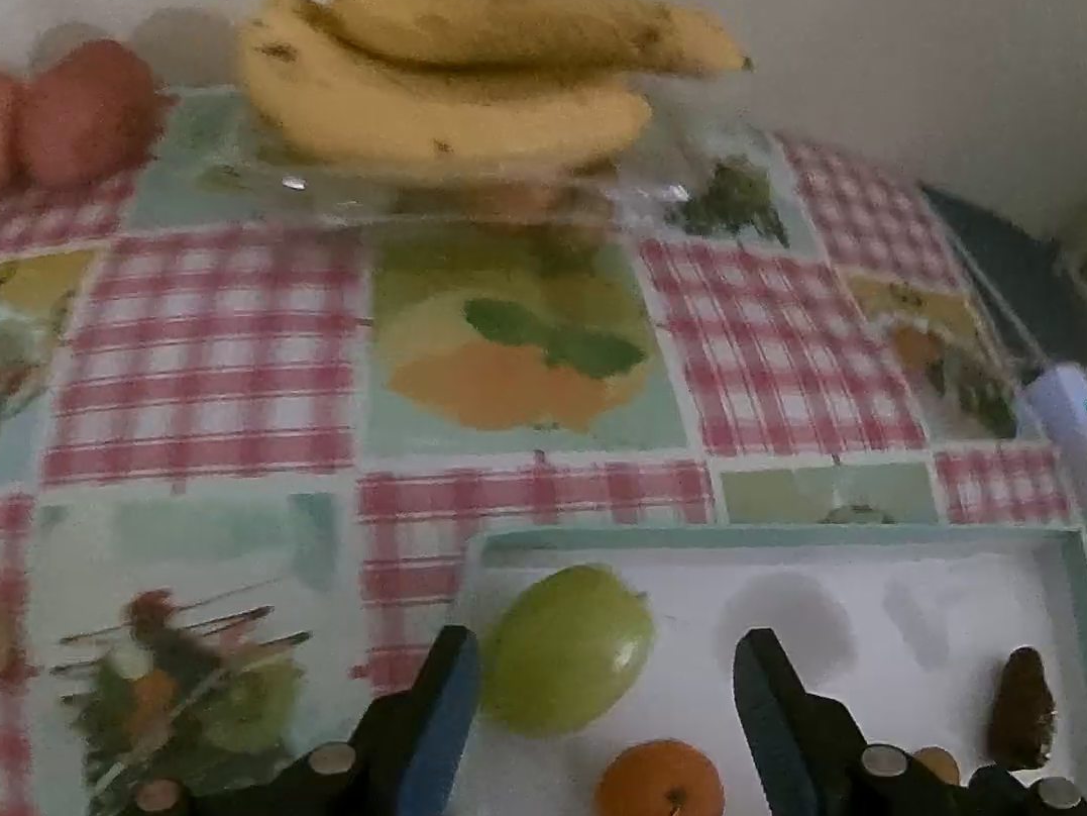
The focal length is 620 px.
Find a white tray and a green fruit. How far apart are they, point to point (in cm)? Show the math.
White tray: pixel (894, 621), depth ≈ 22.7 cm
Green fruit: pixel (569, 643), depth ≈ 15.3 cm
Difference across the image ≈ 12.8 cm
Depth difference = 22.7 − 15.3 = 7.4 cm
Total distance = √(difference across the image² + depth difference²) = √(12.8² + 7.4²) = 14.8 cm
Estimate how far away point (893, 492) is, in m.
0.251
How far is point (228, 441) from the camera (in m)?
0.181
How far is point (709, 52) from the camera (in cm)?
21.7
